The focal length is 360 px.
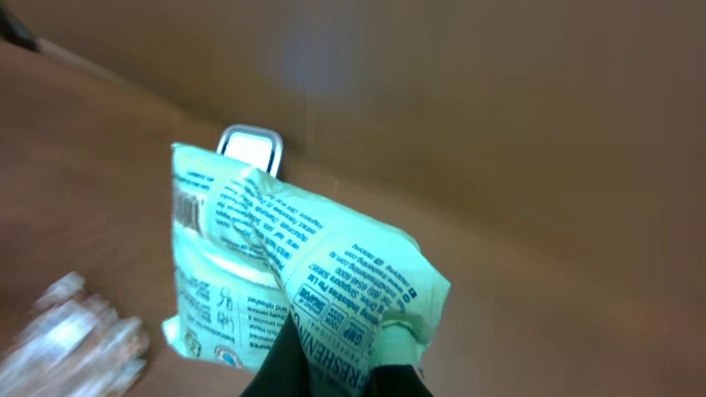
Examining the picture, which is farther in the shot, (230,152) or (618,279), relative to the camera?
(618,279)

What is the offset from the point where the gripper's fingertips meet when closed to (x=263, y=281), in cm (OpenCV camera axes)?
(-2.5, -1.1, 0.7)

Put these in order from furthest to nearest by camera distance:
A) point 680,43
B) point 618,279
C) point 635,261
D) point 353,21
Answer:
1. point 618,279
2. point 635,261
3. point 353,21
4. point 680,43

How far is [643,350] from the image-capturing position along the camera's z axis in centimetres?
47.7

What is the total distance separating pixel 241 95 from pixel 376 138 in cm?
22.6

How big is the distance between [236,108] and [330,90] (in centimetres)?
19.9

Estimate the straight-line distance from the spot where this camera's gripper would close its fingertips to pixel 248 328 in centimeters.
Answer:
3.2

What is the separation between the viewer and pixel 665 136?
0.33 metres

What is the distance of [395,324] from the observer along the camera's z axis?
77 mm

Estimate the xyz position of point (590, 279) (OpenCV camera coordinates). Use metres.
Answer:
(0.357, 0.122, 0.526)

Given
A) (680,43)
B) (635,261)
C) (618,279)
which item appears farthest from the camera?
(618,279)

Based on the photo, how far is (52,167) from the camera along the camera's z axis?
545 mm

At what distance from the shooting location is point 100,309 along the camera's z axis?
42.4cm

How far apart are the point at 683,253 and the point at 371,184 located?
41.1 centimetres

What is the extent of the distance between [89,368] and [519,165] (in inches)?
21.34

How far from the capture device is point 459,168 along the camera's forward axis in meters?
0.48

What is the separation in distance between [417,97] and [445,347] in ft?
1.03

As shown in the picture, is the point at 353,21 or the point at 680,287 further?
the point at 680,287

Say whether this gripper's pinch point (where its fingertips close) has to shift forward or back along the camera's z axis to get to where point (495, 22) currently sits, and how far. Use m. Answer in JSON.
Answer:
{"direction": "forward", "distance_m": 0.221}

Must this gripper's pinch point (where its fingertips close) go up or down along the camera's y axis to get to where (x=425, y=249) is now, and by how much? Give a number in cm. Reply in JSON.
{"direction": "down", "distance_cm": 4.2}

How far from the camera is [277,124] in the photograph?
569mm

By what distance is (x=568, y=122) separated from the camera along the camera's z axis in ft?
1.19

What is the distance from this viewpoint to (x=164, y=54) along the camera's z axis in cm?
55.4

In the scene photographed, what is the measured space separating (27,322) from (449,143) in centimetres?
56.3

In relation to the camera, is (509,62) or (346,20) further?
(346,20)

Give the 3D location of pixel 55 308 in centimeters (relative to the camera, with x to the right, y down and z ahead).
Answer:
(-34.3, 12.9, 41.3)

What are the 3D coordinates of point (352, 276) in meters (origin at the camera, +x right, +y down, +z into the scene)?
(0.001, 0.018, 0.081)
